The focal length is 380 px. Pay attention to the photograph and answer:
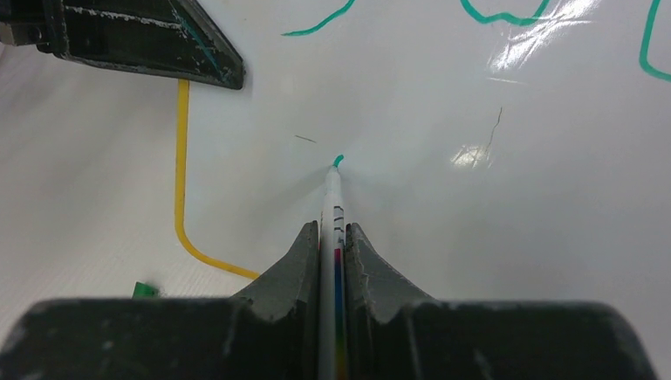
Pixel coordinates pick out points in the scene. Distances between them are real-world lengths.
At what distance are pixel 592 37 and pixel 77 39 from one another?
0.723ft

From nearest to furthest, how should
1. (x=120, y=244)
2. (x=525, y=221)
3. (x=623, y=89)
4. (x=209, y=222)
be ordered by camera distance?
(x=623, y=89) → (x=525, y=221) → (x=209, y=222) → (x=120, y=244)

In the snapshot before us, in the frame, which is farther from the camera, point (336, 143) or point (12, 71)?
point (12, 71)

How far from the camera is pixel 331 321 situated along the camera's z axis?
98 millimetres

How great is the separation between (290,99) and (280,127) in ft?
0.06

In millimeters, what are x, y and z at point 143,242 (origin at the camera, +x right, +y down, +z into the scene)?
(-142, 39, 278)

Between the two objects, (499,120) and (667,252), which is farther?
(667,252)

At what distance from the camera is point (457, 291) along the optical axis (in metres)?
0.23

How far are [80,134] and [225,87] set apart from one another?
0.609 feet

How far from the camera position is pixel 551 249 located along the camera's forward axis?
8.11 inches

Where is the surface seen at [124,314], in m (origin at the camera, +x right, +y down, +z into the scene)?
(-0.019, 0.011, 0.034)

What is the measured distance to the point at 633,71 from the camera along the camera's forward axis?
0.15 metres

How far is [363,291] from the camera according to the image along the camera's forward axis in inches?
3.20

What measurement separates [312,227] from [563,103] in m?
0.12

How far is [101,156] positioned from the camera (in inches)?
11.86

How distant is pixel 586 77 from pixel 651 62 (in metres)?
0.02

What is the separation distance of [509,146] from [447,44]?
0.06 meters

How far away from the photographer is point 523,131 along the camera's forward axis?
17.3cm

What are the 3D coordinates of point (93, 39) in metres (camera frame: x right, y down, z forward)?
(-0.112, -0.070, 0.174)

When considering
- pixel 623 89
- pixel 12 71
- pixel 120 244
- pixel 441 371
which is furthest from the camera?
pixel 12 71

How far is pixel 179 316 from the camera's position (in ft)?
0.11

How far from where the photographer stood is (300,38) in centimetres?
17.3

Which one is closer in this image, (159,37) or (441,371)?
(441,371)
